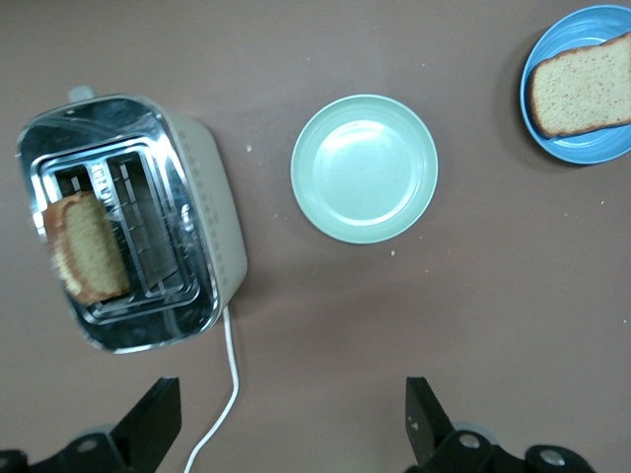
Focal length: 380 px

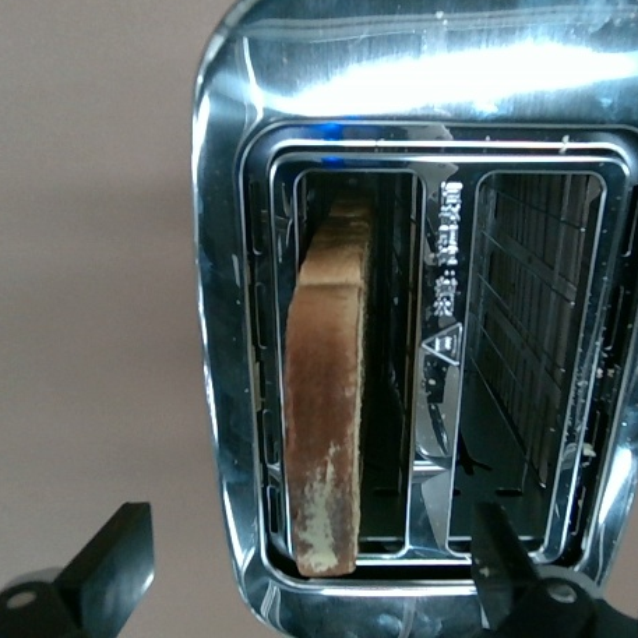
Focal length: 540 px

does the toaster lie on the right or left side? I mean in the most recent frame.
Right

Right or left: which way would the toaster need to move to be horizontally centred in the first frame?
Right

